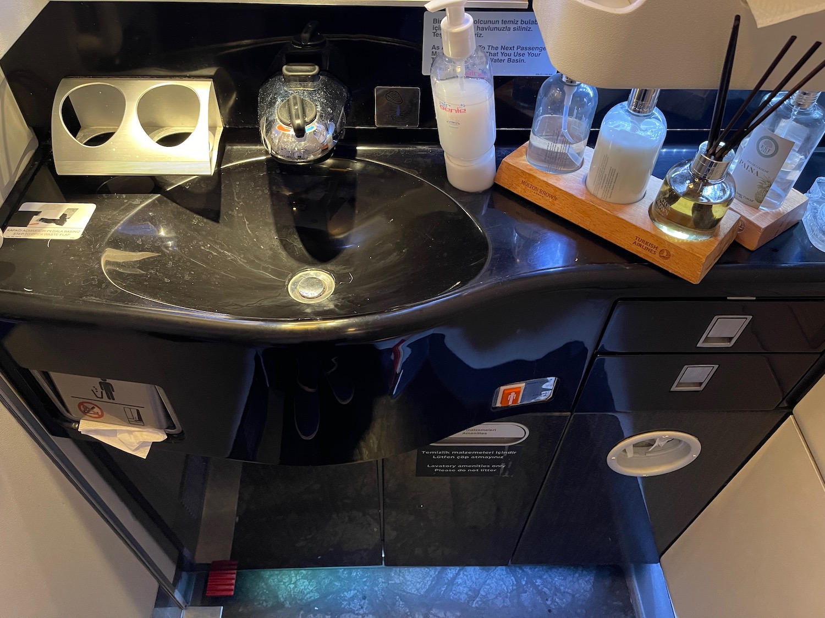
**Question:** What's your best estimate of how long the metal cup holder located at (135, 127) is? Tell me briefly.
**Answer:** Probably 6.9 inches.

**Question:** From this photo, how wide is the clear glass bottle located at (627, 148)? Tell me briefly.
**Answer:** 2.2 inches

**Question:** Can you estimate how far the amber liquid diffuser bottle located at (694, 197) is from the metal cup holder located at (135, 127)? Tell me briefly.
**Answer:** Just about 21.7 inches.

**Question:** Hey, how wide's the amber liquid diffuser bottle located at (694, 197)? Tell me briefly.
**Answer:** Maybe 2.5 inches.

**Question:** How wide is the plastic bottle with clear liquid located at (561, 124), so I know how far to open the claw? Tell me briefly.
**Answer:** Looks like 2.2 inches.

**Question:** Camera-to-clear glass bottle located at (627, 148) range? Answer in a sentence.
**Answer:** The clear glass bottle located at (627, 148) sits about 30.2 inches away.

